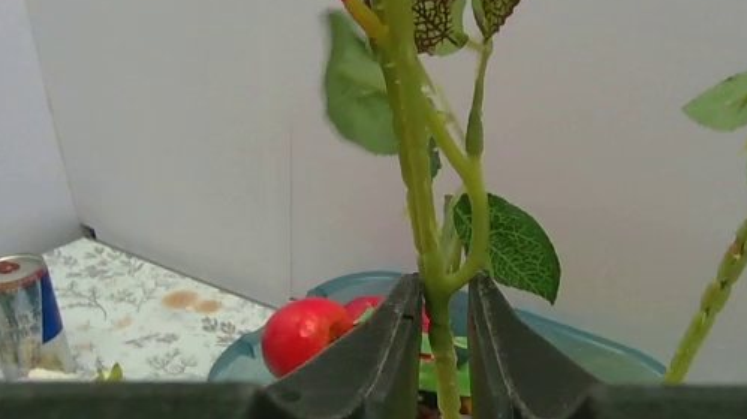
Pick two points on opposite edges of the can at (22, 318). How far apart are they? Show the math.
Actual size: about 10.0 cm
Endpoints: (4, 256), (36, 366)
Apparent size = sqrt((36 - 4)^2 + (366 - 256)^2) = 115 px
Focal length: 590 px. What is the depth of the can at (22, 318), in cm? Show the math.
Depth = focal length * actual size / apparent size = 590 * 10.0 / 115 = 51.3 cm
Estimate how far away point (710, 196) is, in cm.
46.1
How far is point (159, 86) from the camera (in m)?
0.684
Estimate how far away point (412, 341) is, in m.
0.102
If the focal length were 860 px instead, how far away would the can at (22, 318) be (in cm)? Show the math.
Depth = focal length * actual size / apparent size = 860 * 10.0 / 115 = 74.8 cm
